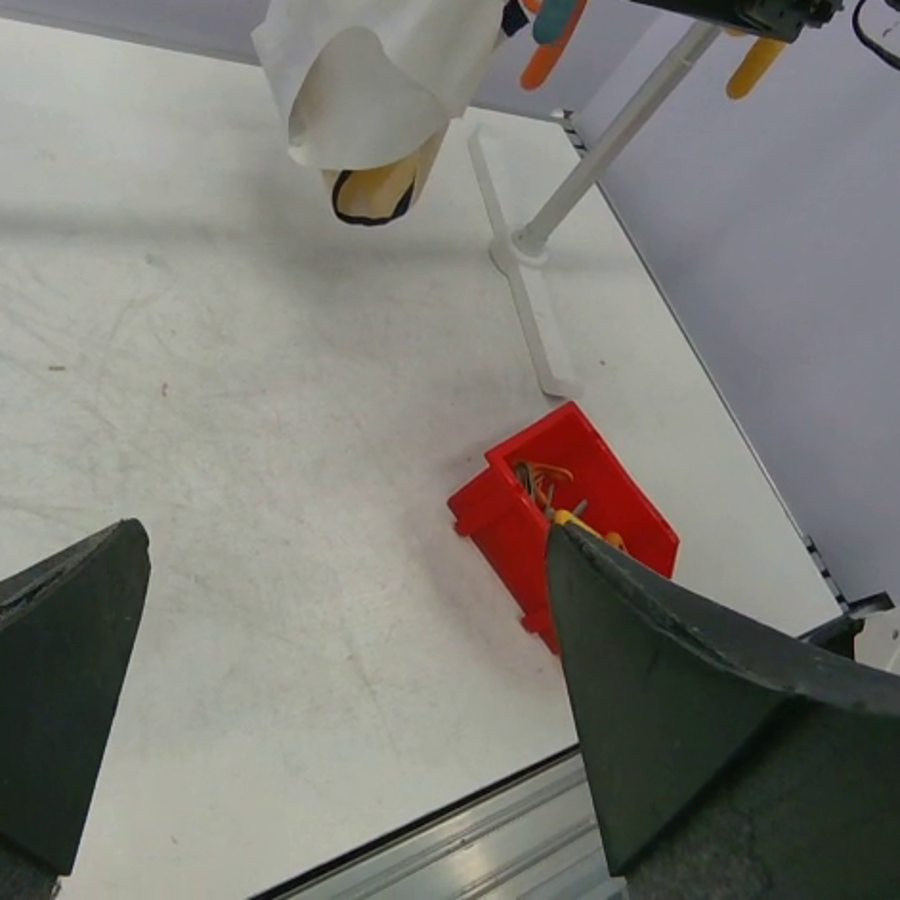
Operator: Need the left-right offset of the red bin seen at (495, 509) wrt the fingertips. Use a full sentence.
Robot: Relative to the jaws, the side-to-side position of the red bin seen at (495, 509) is 91 mm right.
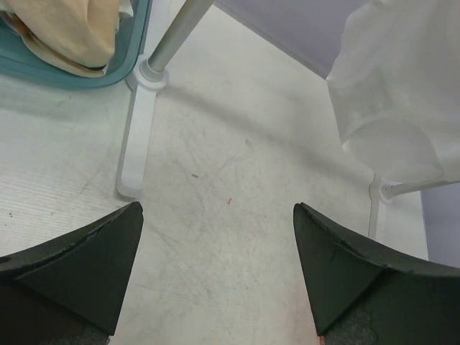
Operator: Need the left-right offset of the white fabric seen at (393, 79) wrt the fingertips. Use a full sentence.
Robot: Relative to the jaws, the side-to-side position of the white fabric seen at (393, 79) is 214 mm right.
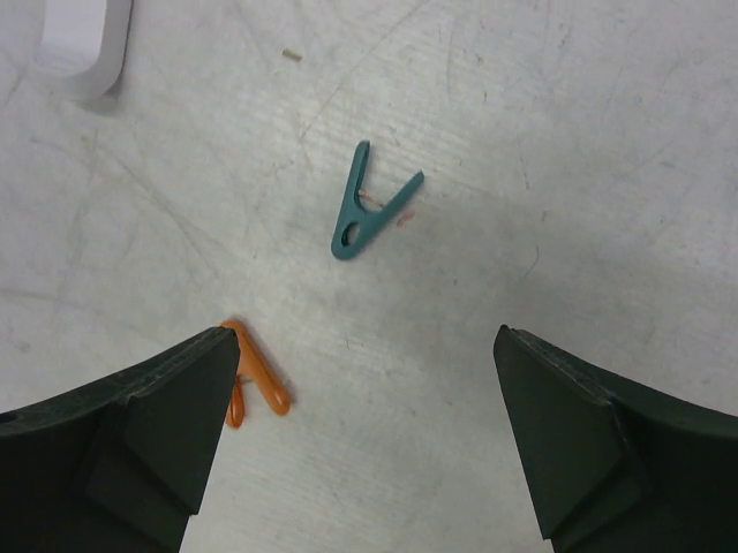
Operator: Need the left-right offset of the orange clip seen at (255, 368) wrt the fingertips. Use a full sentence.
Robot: Relative to the jaws, the side-to-side position of the orange clip seen at (255, 368) is 55 mm left.
